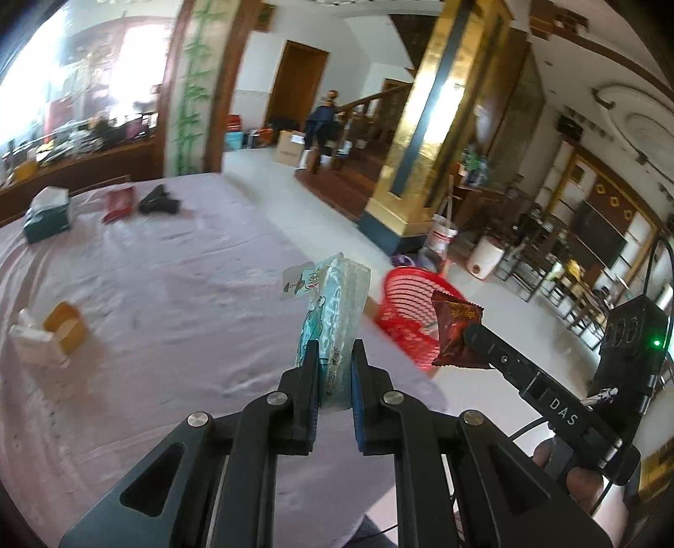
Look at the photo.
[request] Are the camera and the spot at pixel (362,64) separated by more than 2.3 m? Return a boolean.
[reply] true
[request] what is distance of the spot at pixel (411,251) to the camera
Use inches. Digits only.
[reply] 91.2
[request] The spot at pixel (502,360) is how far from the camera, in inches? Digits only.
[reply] 5.2
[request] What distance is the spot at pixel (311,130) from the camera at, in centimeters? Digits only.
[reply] 266.1
